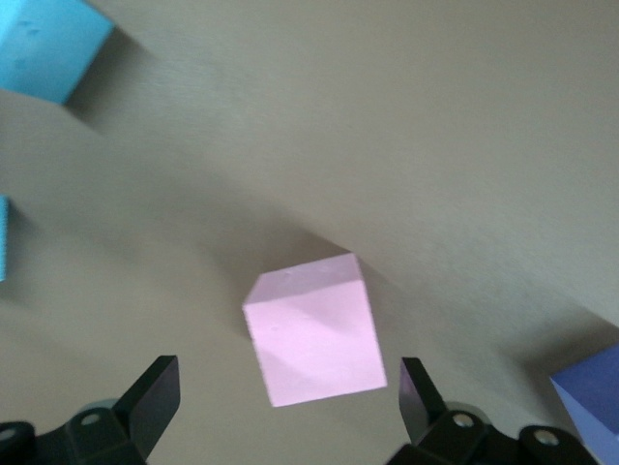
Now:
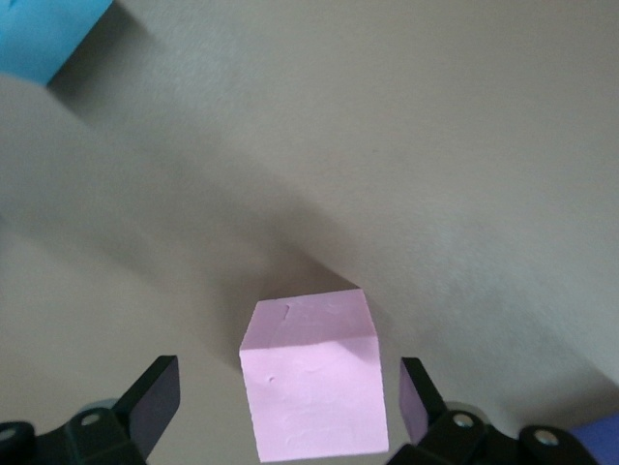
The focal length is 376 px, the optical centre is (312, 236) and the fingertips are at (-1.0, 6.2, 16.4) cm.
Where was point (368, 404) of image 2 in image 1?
[364, 345]
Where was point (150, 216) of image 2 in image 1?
[160, 207]
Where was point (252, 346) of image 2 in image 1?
[255, 301]
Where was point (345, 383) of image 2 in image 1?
[341, 326]
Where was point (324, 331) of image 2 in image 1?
[318, 284]
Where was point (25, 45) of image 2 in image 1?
[43, 69]
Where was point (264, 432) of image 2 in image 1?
[274, 378]
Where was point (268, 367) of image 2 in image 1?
[270, 318]
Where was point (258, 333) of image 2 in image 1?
[261, 293]
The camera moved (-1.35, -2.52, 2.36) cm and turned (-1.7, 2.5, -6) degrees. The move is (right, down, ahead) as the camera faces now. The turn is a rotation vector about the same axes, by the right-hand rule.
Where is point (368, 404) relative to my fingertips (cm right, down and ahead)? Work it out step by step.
In image 1: (364, 345)
Lens distortion: small
Without the rotation = (364, 345) rotated by (1.7, -2.5, 6) degrees = (336, 336)
Shift in y = 336 - 404 = -68 px
Pixels from centre = 336 - 236 = 100 px
Depth = (focal length * move down - pixels from centre * move ahead) / shift = (376 * (-2.52) - 100 * 2.36) / (-68) = (-947.52 - 236) / (-68) = -1183.52 / (-68) = 17.4 cm
Right of the camera = (x - centre x) * depth / focal length = (368 - 312) * 17.4 / 376 = 2.6 cm
Down from the camera = (y - centre y) * depth / focal length = (404 - 236) * 17.4 / 376 = 7.8 cm
Offset = (right, down, depth) - fingertips = (2.6, 7.8, 17.4) - (-1.0, 6.2, 16.4) = (3.6, 1.6, 1.0) cm
Between the fingers? maybe
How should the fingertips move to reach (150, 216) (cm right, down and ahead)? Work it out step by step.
In image 1: (160, 207)
Lens distortion: small
Without the rotation = (160, 207) rotated by (1.7, -2.5, 6) degrees = (145, 178)
Shift in y = 178 - 216 = -38 px
Pixels from centre = 178 - 236 = -58 px
Depth = (focal length * move down - pixels from centre * move ahead) / shift = (376 * (-2.52) - (-58) * 2.36) / (-38) = (-947.52 - (-136.88)) / (-38) = -810.64 / (-38) = 21.3 cm
Right of the camera = (x - centre x) * depth / focal length = (150 - 312) * 21.3 / 376 = -9.2 cm
Down from the camera = (y - centre y) * depth / focal length = (216 - 236) * 21.3 / 376 = -1.1 cm
Offset = (right, down, depth) - fingertips = (-9.2, -1.1, 21.3) - (-1.0, 6.2, 16.4) = (-8.2, -7.3, 4.9) cm
Between the fingers? no
